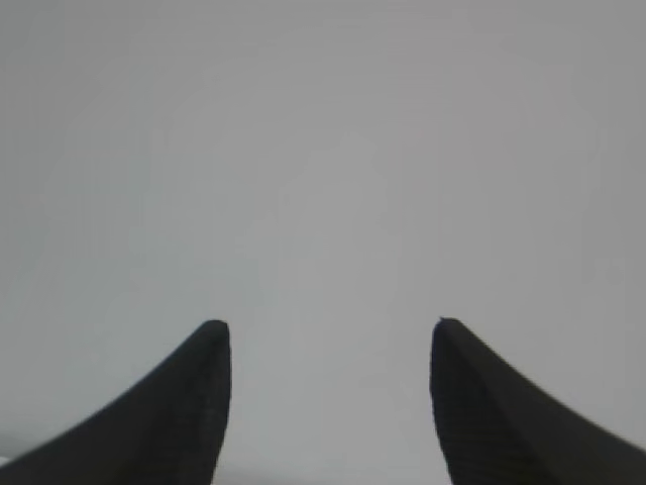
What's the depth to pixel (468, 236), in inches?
19.0 in

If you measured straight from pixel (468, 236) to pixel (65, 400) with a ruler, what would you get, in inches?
15.7 in

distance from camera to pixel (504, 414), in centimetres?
7.8 cm

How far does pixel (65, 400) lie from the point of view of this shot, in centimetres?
44.6 cm

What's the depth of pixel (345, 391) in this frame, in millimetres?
511 mm

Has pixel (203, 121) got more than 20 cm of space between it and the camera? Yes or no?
yes

